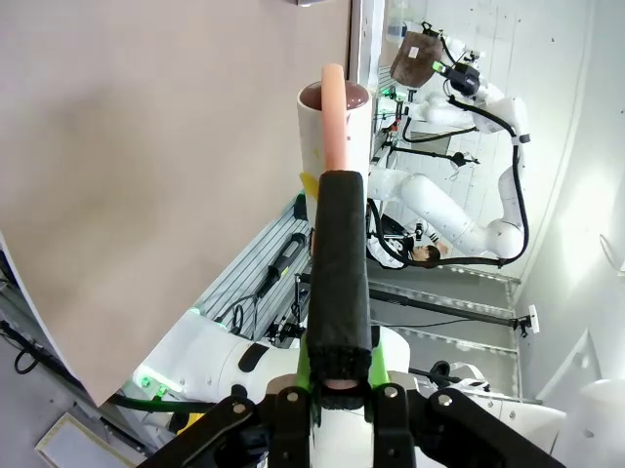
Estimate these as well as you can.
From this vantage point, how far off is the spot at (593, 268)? 2.28 m
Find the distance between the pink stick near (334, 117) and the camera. 0.16 m
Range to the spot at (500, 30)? 2.87 m
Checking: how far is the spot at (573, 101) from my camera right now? 2.89 m
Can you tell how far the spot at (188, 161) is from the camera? 0.33 m
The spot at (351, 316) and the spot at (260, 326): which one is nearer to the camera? the spot at (351, 316)
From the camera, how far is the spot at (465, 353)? 3.20 m
